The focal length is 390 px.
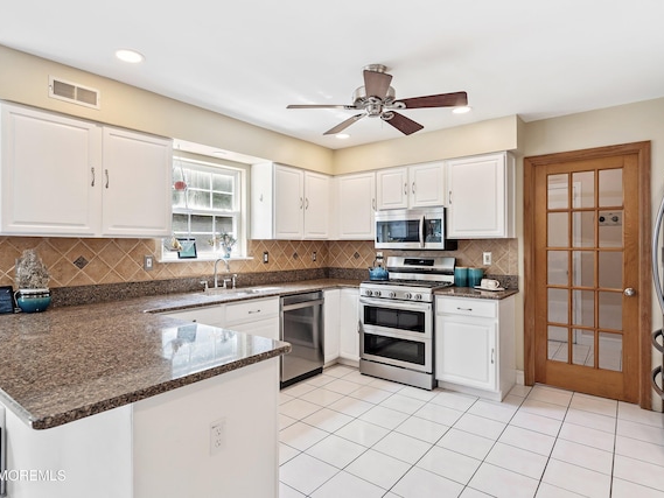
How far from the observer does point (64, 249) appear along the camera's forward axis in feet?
8.90

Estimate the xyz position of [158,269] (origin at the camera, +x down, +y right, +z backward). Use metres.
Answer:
(0.18, -1.47, -3.28)

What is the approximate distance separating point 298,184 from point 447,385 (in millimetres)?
2489

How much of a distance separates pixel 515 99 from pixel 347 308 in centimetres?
246

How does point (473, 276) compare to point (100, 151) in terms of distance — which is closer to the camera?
point (100, 151)

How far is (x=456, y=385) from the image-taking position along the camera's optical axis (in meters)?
3.56

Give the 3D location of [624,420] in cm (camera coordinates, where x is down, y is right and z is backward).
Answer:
(129, 220, -300)

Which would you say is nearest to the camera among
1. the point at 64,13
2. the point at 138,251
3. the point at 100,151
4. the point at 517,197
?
the point at 64,13

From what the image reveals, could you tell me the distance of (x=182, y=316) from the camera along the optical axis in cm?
274

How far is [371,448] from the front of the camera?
257cm

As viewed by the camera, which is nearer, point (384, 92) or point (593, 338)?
point (384, 92)

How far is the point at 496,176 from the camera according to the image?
357 cm

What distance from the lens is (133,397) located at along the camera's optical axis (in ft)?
3.61

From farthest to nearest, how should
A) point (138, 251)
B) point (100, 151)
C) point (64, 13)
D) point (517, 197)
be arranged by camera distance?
1. point (517, 197)
2. point (138, 251)
3. point (100, 151)
4. point (64, 13)

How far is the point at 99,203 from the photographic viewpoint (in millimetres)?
2594

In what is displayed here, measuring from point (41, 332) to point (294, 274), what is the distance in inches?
116

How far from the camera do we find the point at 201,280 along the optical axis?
142 inches

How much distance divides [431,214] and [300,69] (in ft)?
6.56

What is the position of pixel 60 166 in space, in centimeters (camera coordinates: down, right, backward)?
(-52, -170, -241)

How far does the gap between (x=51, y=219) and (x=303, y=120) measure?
2.15 m

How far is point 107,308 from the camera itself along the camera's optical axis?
2561 mm

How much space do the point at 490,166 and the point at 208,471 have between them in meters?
3.30

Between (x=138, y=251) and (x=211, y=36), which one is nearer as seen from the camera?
(x=211, y=36)
